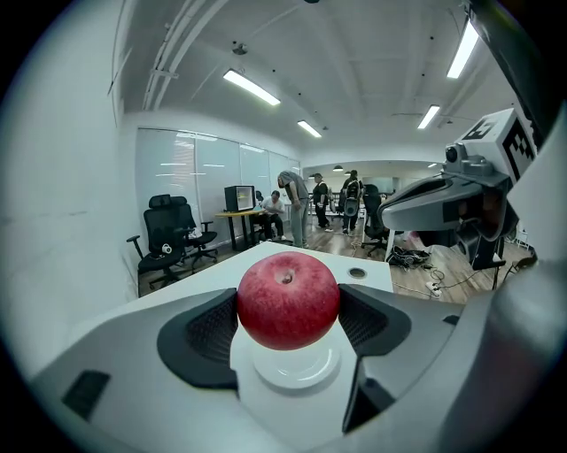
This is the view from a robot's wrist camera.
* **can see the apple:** Yes.
